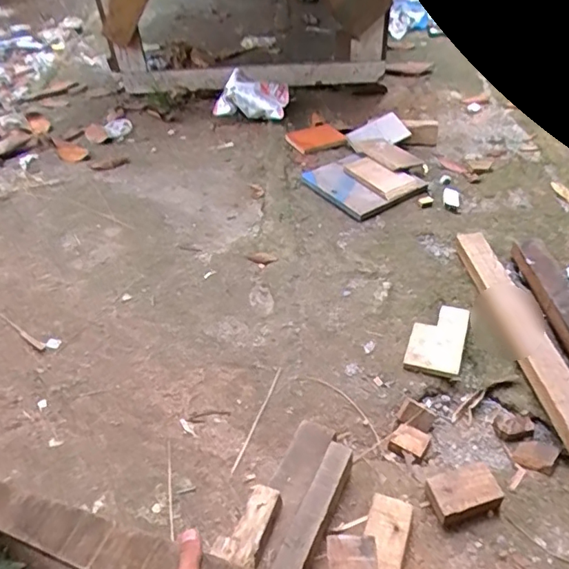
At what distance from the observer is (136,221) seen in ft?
4.724

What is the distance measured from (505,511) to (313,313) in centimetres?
51.6

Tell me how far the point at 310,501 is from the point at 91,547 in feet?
1.003

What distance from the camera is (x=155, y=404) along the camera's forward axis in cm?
98.1

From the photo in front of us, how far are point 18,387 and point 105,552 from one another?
55.5 cm

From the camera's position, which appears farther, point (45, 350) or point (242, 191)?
point (242, 191)

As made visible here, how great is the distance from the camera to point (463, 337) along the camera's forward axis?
3.436 ft

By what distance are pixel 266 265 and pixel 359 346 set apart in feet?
1.057

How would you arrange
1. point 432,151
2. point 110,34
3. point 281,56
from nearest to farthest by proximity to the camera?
point 432,151
point 110,34
point 281,56

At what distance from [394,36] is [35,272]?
1962mm

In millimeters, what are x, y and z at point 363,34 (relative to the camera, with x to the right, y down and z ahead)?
(286, -909, 1929)

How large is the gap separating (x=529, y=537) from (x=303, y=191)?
0.995m

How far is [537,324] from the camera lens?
104.0cm

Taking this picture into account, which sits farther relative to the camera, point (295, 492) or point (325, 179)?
point (325, 179)

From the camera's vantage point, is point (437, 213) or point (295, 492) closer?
point (295, 492)

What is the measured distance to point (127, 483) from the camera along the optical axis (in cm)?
86.3

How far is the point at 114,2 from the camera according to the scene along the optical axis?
1927 mm

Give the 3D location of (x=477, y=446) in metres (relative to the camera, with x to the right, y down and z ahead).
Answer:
(0.333, 0.280, 0.917)

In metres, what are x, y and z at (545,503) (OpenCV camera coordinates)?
(0.392, 0.330, 0.799)

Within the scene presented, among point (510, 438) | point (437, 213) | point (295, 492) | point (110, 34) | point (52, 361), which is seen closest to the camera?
point (295, 492)

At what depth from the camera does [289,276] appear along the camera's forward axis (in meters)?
1.220

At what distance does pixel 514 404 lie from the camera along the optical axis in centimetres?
95.3

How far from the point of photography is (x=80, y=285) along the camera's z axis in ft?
4.116
